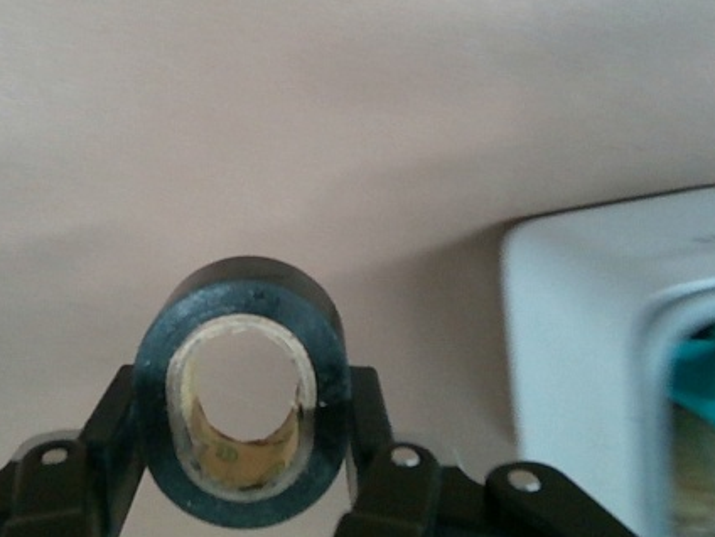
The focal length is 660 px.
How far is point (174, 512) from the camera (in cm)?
32.8
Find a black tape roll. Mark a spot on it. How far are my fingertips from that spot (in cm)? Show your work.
Where the fingertips would meet: at (245, 430), depth ~ 16.4 cm
Black tape roll: at (235, 483), depth ~ 14.2 cm
Forward = object depth - fingertip depth = 14.2 - 16.4 = -2.2 cm
Right of the fingertips ~ -0.1 cm
Down from the fingertips ~ 0.3 cm
Total distance = sqrt(forward**2 + right**2 + down**2) = sqrt((-2.2)**2 + (-0.1)**2 + 0.3**2) = 2.2 cm
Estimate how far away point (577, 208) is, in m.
0.314
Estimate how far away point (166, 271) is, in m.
0.304
